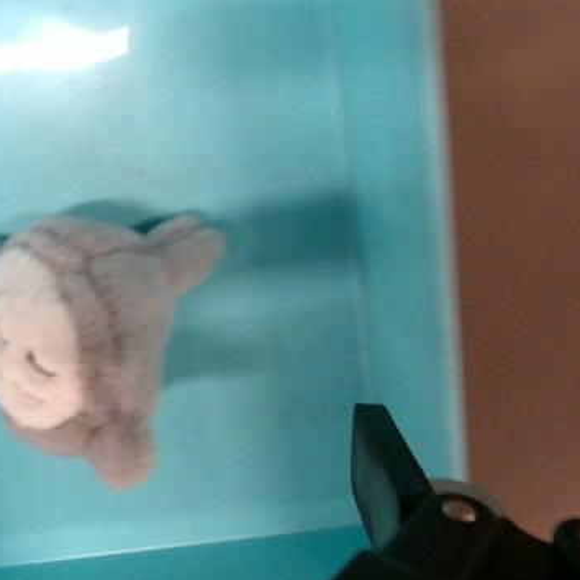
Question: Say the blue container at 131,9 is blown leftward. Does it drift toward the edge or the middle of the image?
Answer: the edge

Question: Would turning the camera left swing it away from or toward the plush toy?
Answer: toward

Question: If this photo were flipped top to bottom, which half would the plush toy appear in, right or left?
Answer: left

